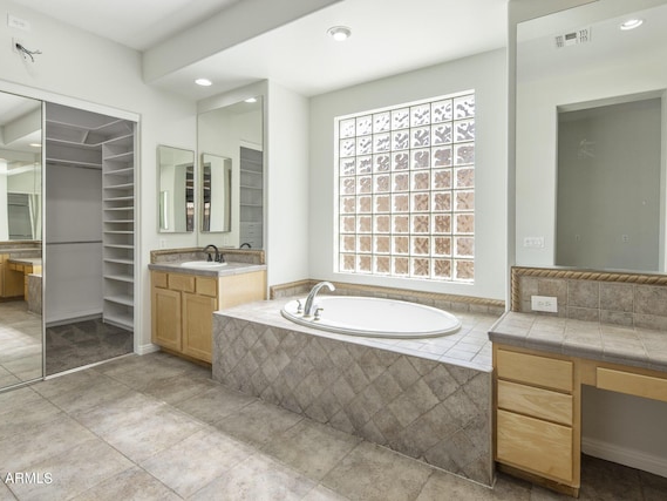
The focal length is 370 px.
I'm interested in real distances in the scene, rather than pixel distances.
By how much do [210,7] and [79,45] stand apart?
48.1 inches

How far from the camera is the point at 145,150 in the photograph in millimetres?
3602

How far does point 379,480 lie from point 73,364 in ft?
9.74

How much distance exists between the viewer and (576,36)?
6.83ft

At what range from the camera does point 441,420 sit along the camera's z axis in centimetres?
189

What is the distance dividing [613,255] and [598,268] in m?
0.10

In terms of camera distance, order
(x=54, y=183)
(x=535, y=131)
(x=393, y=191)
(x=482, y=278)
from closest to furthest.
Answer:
(x=535, y=131) < (x=482, y=278) < (x=393, y=191) < (x=54, y=183)

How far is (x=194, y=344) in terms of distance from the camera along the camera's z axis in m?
3.35

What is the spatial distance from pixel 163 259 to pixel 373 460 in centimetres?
280

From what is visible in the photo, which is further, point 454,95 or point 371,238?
point 371,238

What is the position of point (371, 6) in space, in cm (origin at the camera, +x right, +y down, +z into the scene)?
(23, -148, 227)

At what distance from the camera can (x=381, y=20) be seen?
2.42m

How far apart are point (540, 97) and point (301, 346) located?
6.93ft

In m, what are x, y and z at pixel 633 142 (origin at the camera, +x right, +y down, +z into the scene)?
(1.60, -0.57, 1.96)

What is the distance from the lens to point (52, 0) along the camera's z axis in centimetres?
272

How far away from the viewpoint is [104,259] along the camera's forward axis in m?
4.47

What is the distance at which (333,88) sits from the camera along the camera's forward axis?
3651 mm

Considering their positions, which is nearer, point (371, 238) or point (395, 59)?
point (395, 59)

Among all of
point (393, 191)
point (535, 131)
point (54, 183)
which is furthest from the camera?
point (54, 183)

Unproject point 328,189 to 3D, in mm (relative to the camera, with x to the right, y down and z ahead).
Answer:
(-46, -617, 3791)

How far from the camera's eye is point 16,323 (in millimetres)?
2982

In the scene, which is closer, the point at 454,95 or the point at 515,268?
the point at 515,268

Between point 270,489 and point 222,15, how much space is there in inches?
124
